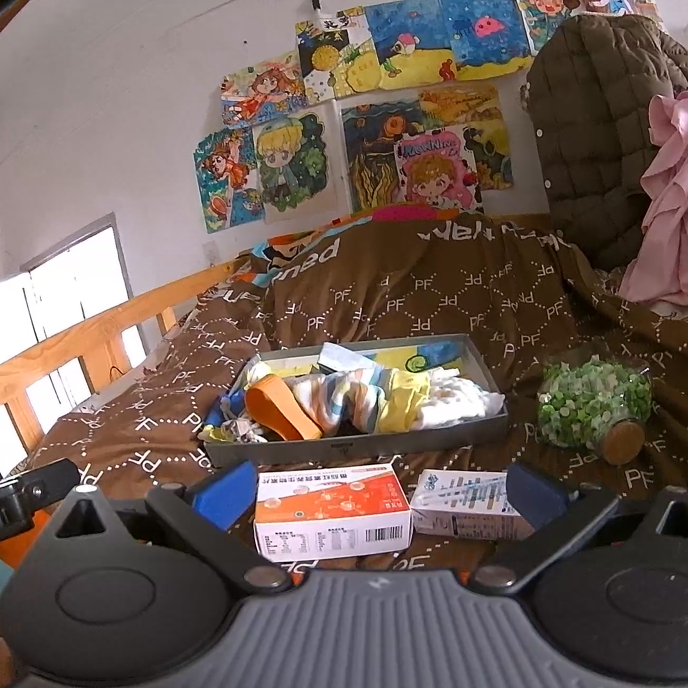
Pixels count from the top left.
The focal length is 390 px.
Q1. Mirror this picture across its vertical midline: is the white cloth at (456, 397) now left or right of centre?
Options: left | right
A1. left

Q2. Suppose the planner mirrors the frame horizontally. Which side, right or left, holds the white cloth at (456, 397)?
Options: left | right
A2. left

